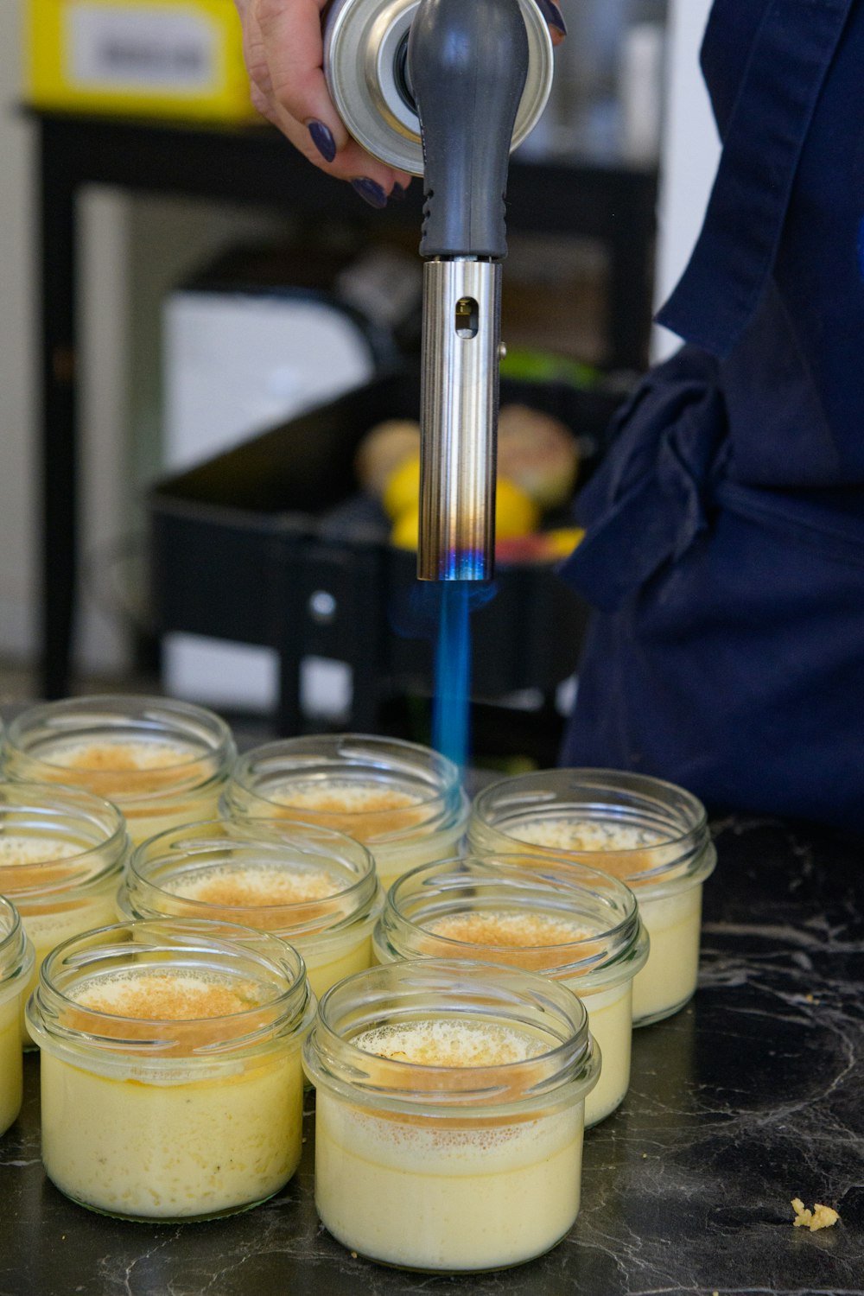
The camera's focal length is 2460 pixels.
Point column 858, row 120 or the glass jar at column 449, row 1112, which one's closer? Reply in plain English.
Pretty sure it's the glass jar at column 449, row 1112.
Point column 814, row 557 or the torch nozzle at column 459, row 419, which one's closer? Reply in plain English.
Pretty sure it's the torch nozzle at column 459, row 419.
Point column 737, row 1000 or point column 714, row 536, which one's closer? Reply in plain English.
Pretty sure it's point column 737, row 1000.
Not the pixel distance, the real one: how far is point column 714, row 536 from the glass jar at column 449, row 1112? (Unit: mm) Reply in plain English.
I'd say 355 millimeters.
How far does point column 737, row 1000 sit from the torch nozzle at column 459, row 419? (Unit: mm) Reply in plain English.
256 millimeters or so.
